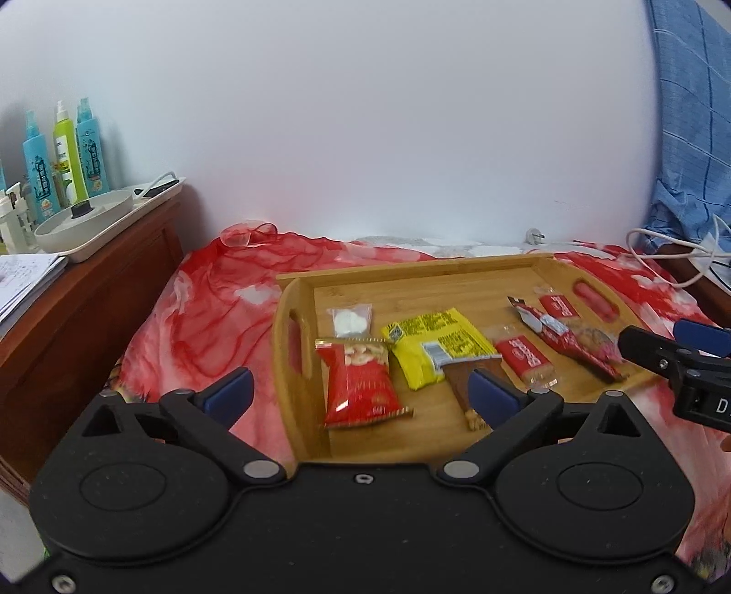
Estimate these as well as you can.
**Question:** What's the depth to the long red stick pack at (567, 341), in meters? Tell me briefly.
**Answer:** The range from the camera to the long red stick pack at (567, 341) is 0.275 meters.

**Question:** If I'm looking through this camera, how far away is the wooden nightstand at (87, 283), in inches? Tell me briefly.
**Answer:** The wooden nightstand at (87, 283) sits 11.1 inches from the camera.

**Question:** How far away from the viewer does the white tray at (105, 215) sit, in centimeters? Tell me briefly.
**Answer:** The white tray at (105, 215) sits 32.8 centimeters from the camera.

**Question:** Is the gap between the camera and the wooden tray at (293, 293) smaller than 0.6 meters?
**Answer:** yes

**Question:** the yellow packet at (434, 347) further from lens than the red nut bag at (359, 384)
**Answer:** yes

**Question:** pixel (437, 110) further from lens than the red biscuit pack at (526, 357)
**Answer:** yes

